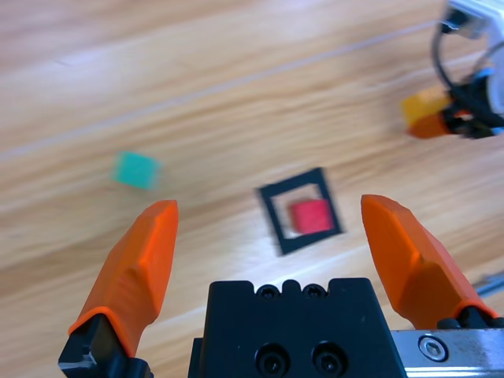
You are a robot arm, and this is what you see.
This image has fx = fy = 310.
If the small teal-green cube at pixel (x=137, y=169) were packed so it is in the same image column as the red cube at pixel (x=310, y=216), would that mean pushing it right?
yes
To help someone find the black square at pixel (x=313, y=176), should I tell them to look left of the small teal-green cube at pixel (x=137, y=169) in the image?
no
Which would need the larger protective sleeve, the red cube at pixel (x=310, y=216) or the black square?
the black square
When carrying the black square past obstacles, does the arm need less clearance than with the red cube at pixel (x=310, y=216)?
no
